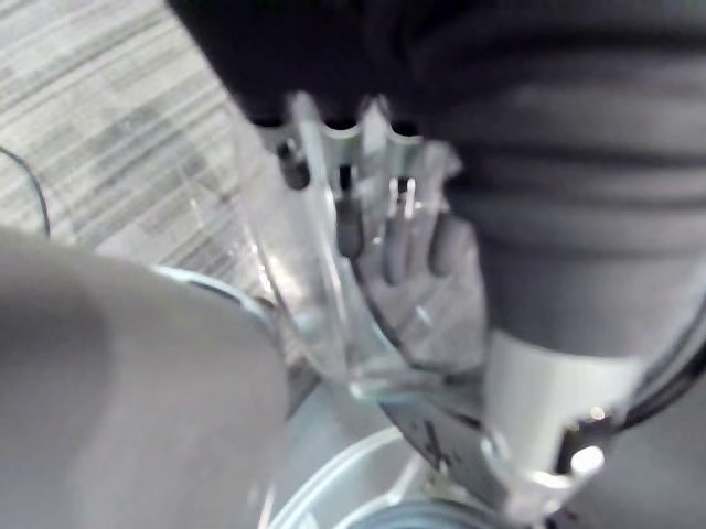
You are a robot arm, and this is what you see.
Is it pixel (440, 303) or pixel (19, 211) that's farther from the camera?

I think pixel (19, 211).

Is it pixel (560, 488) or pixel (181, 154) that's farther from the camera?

I think pixel (181, 154).

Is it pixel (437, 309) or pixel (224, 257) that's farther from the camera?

I think pixel (224, 257).

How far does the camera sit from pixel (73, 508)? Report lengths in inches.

3.7 inches.

